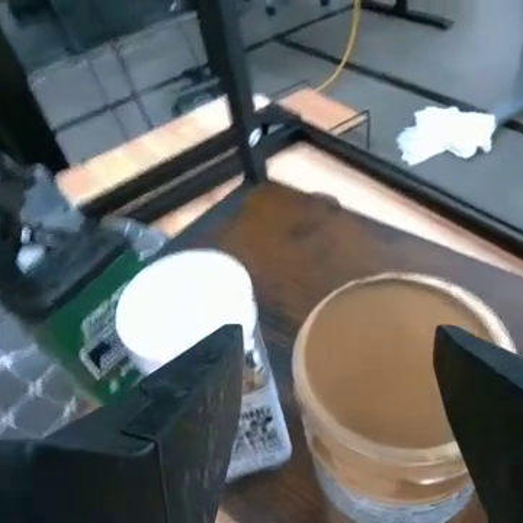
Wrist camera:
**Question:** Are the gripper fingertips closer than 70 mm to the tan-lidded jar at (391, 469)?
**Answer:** Yes.

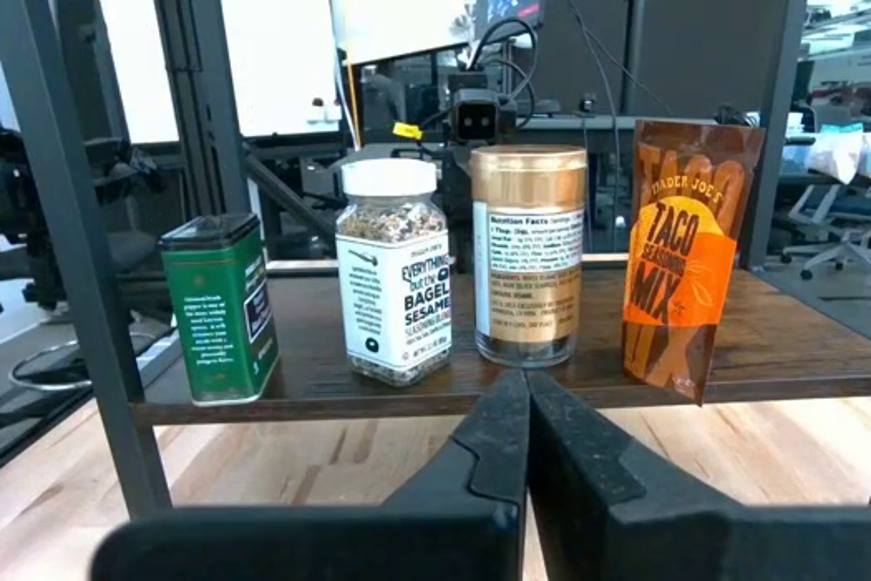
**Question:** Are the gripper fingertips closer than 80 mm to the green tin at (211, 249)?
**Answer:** No.

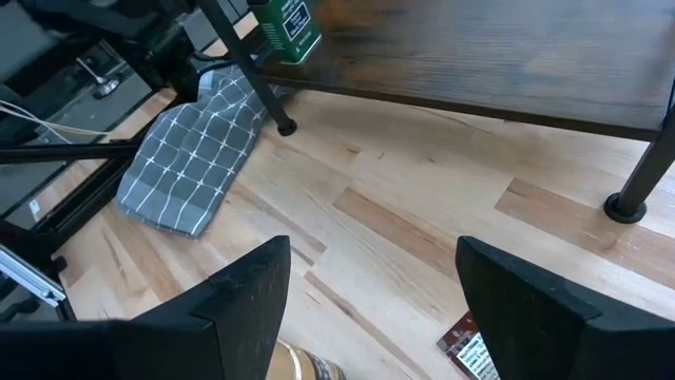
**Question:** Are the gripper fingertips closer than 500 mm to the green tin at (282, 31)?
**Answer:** Yes.

